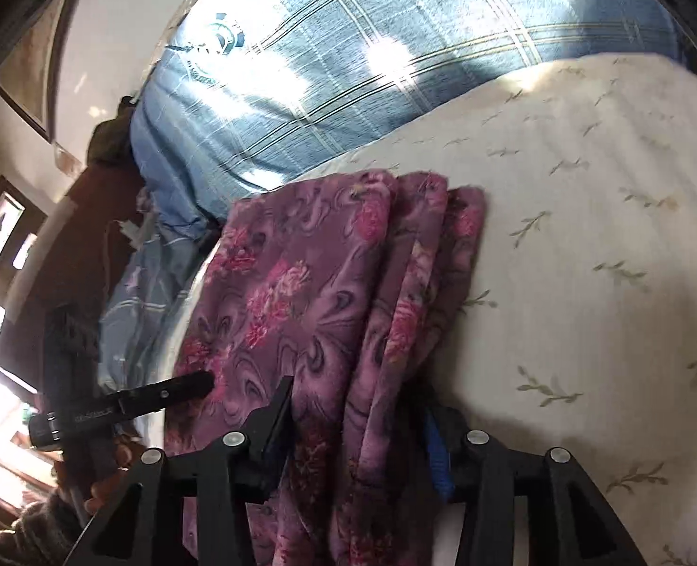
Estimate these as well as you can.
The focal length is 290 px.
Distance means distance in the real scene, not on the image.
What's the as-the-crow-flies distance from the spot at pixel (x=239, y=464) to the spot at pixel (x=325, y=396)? 1.4 inches
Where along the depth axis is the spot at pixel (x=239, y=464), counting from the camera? 2.3 inches
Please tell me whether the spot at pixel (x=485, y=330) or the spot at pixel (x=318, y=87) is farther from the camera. the spot at pixel (x=318, y=87)
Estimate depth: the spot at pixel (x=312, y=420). 3.3 inches
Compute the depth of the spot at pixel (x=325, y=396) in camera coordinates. 3.4 inches
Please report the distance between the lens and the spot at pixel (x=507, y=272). 3.8 inches
